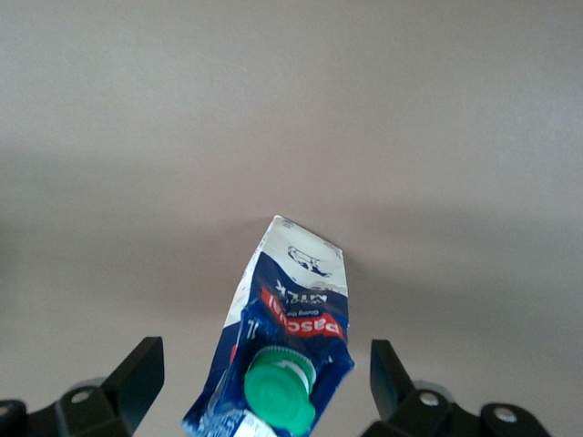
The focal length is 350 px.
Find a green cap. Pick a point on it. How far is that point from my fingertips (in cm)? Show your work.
Where the fingertips would meet: pixel (270, 348), depth ≈ 16.4 cm
Green cap: pixel (280, 378), depth ≈ 15.4 cm
Ahead = object depth − fingertip depth = 15.4 − 16.4 = -1.0 cm
Right of the fingertips ≈ 0.5 cm
Down from the fingertips ≈ 1.0 cm
Straight-line distance = √(ahead² + right² + down²) = √((-1.0)² + 0.5² + 1.0²) = 1.5 cm
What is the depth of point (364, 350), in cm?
36.5
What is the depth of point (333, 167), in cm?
32.7
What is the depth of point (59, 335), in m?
0.396
